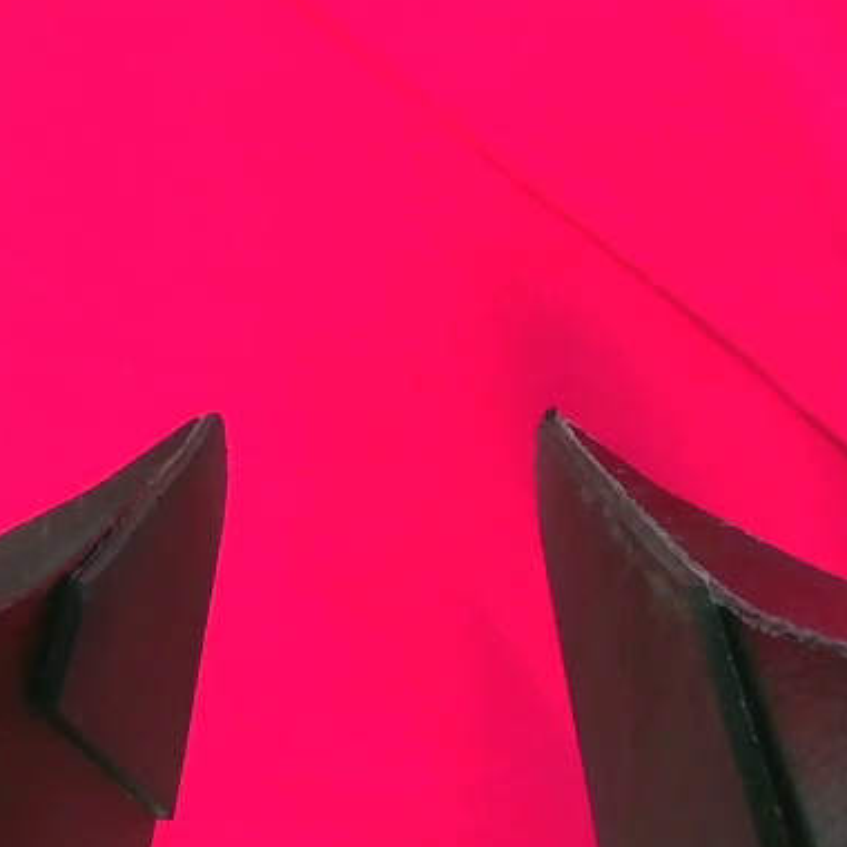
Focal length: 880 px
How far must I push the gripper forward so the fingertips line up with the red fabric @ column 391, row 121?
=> 14.2 cm
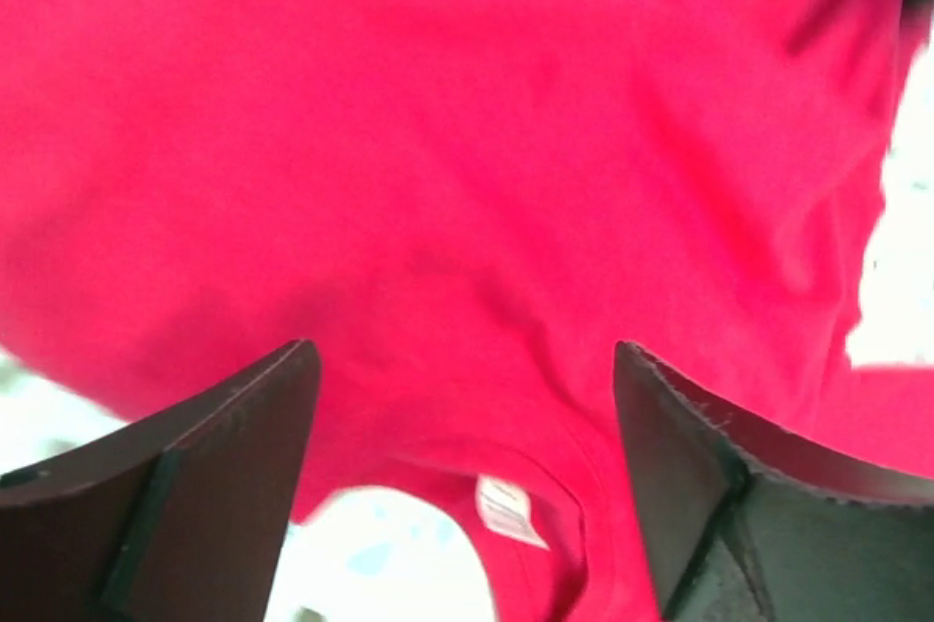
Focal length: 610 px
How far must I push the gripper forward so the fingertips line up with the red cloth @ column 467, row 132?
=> 11.9 cm
